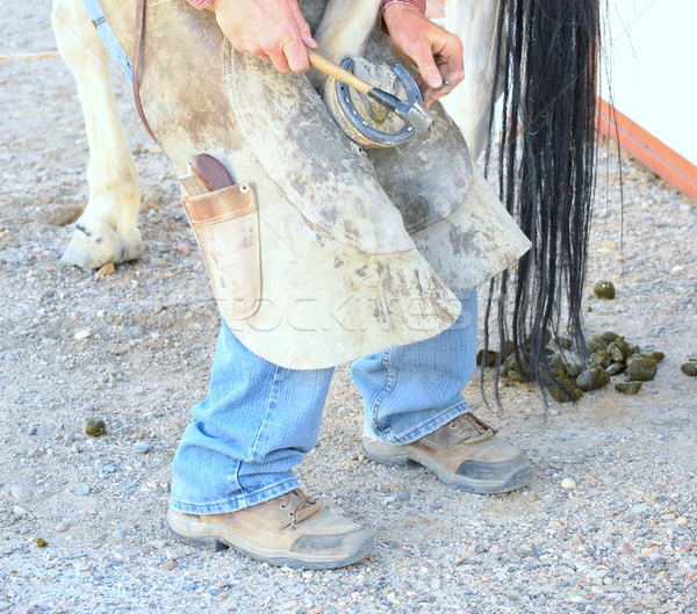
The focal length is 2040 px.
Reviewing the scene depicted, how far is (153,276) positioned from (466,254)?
100 inches

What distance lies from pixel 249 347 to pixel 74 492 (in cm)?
91

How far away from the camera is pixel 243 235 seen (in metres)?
3.23

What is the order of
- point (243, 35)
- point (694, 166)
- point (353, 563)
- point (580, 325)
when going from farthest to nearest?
point (694, 166)
point (580, 325)
point (353, 563)
point (243, 35)

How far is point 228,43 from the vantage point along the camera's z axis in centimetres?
324

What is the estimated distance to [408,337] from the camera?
3.31 metres

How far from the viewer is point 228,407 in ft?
11.7

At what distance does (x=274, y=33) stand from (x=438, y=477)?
147 cm

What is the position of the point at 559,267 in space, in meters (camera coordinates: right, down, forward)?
(0.46, -0.09, 4.46)

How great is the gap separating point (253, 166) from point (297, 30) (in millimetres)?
302

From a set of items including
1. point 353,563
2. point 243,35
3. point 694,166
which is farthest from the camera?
point 694,166

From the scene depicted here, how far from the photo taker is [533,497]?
13.2 feet

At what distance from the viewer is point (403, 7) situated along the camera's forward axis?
3518mm

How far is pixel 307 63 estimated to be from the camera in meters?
3.00

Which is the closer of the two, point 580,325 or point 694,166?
point 580,325

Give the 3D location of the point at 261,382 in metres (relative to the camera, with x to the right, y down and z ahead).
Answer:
(-0.15, 0.13, 3.47)

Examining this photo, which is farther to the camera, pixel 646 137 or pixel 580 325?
pixel 646 137

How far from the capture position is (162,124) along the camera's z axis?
333cm

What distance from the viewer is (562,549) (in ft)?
12.0

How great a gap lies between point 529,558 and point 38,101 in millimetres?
6029

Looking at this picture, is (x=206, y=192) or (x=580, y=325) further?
(x=580, y=325)

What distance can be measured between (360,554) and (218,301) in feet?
1.84

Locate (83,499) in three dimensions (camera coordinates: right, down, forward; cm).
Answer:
(-52, 38, 402)
